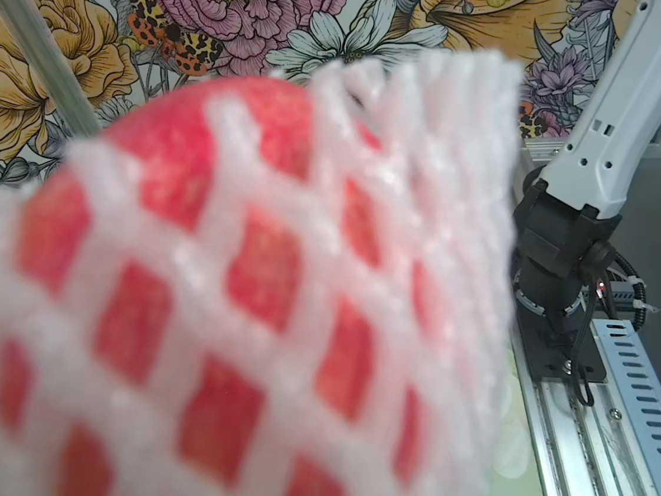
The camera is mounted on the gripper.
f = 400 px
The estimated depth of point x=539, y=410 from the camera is 39.7 cm.
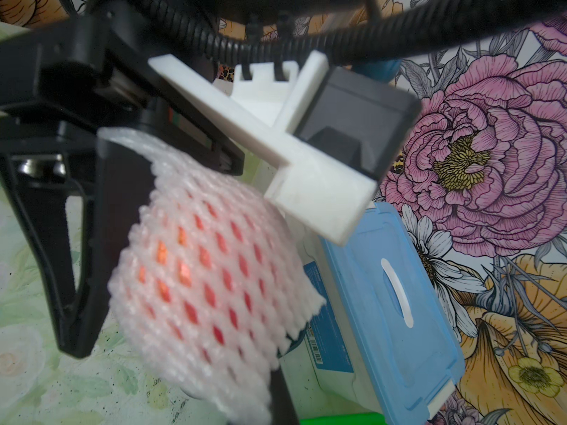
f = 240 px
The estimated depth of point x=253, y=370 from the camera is 6.6 cm.
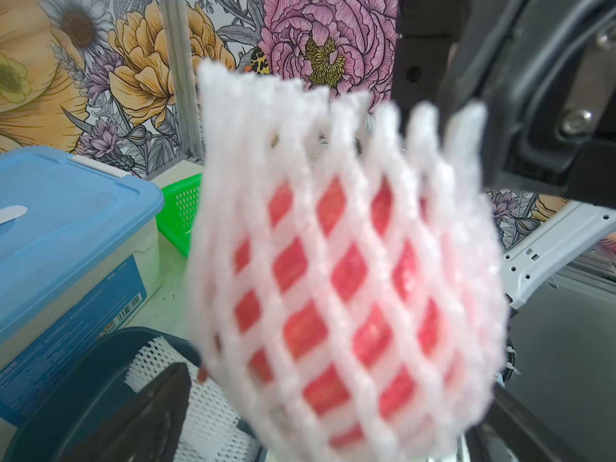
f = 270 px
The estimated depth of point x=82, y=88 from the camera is 54.3 cm.
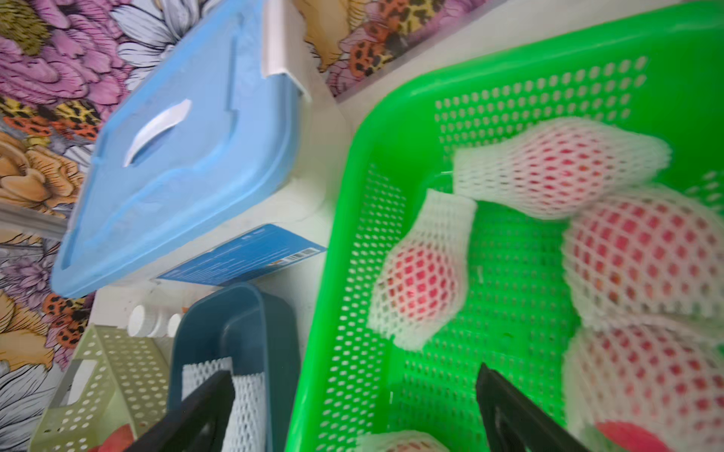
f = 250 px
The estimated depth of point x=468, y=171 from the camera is 20.1 cm.
